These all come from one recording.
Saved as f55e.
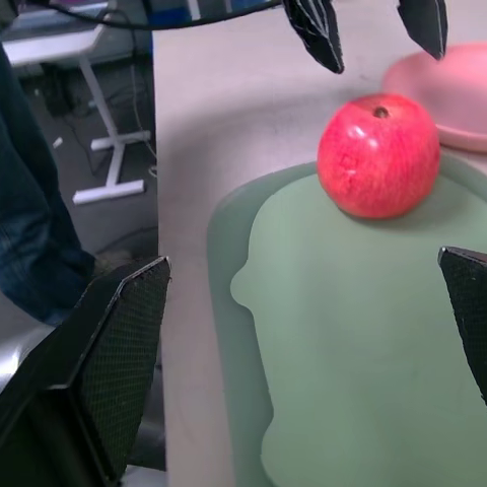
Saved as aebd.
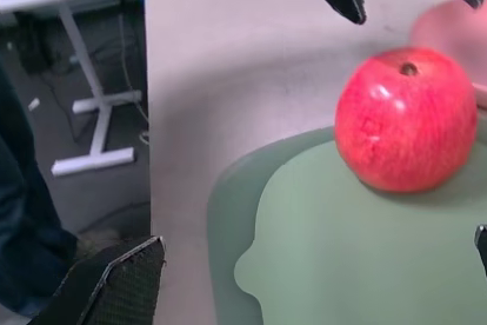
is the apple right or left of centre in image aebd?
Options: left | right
right

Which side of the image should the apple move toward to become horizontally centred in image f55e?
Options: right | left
left

